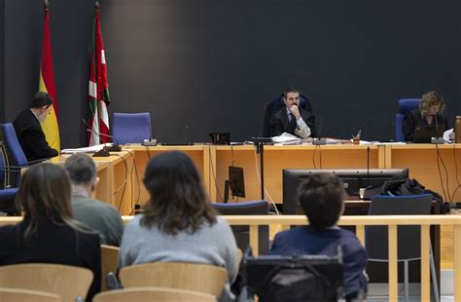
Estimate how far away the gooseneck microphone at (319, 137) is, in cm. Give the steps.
Opposite edges: (322, 118), (313, 144)
Real span across the view ~ 28.0 cm
Apparent span = sqrt((322 - 313)**2 + (144 - 118)**2) = 28 px
Focal length ~ 830 px
Distance = focal length * real span / apparent span = 830 * 28.0 / 28 = 830.0 cm
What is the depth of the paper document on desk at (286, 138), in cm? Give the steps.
Opposite edges: (271, 138), (300, 138)
Real span across the view ~ 30.1 cm
Apparent span = 300 - 271 = 29 px
Distance = focal length * real span / apparent span = 830 * 30.1 / 29 = 861.5 cm
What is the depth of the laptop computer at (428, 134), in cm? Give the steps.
Opposite edges: (413, 135), (442, 134)
Real span across the view ~ 30.1 cm
Apparent span = sqrt((442 - 413)**2 + (135 - 134)**2) = 29 px
Distance = focal length * real span / apparent span = 830 * 30.1 / 29 = 861.5 cm
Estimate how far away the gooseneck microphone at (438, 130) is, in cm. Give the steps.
Opposite edges: (438, 114), (436, 143)
Real span across the view ~ 29.4 cm
Apparent span = sqrt((438 - 436)**2 + (143 - 114)**2) = 29 px
Distance = focal length * real span / apparent span = 830 * 29.4 / 29 = 841.4 cm
